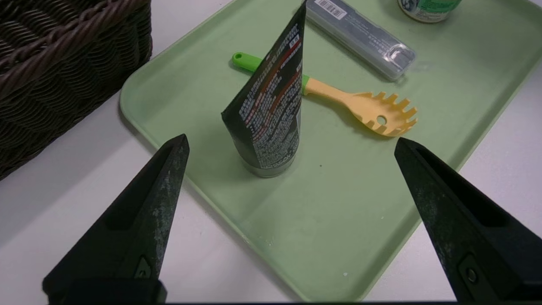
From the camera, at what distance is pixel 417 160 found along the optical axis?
10.4 centimetres

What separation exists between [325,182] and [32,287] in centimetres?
23.8

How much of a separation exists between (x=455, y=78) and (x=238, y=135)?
0.25m

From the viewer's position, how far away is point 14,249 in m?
0.21

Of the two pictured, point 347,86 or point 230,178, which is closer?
point 230,178

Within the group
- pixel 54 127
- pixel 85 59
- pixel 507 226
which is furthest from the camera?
pixel 54 127

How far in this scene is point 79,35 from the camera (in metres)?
0.16

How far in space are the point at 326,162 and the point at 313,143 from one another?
0.02m

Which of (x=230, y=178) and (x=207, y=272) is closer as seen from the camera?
(x=207, y=272)

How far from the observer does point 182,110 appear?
0.26 meters

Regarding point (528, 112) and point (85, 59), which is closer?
point (85, 59)

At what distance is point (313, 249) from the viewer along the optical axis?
0.705 feet

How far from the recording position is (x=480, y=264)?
7.2 cm

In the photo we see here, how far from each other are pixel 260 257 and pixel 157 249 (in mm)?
142

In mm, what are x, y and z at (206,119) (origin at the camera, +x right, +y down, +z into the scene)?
(-59, -30, 253)

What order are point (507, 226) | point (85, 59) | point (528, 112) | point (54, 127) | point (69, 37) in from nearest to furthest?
1. point (507, 226)
2. point (69, 37)
3. point (85, 59)
4. point (54, 127)
5. point (528, 112)

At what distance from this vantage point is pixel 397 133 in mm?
234

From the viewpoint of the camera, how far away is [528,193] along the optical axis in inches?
9.24

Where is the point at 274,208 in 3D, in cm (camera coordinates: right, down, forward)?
(0.3, 4.5, 22.6)

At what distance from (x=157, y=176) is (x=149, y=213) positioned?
0.055 ft

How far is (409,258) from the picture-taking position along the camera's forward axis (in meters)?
0.21

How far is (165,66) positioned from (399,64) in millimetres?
224

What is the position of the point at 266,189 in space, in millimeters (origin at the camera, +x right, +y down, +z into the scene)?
(-4, 31, 231)
